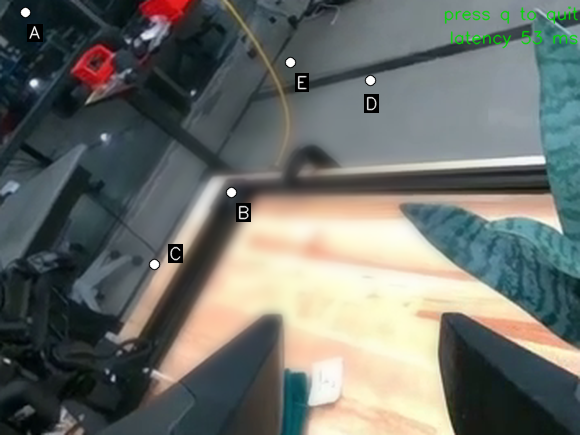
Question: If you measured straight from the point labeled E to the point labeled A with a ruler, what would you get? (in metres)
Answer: 1.77 metres.

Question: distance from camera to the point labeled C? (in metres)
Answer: 3.16 metres.

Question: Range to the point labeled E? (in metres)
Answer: 3.50 metres.

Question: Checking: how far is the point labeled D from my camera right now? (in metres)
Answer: 2.64 metres.

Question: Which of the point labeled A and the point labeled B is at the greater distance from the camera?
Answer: The point labeled A.

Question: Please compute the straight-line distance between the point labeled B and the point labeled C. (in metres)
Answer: 2.39 metres.

